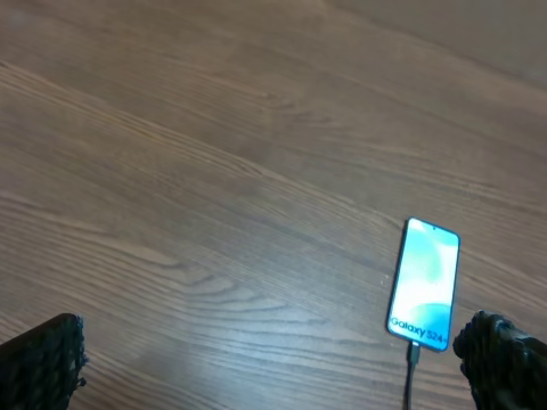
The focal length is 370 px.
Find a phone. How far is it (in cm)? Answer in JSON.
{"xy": [422, 301], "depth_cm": 45.0}
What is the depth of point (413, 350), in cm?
42.4
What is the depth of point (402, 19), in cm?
64.6
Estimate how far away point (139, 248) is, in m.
0.429
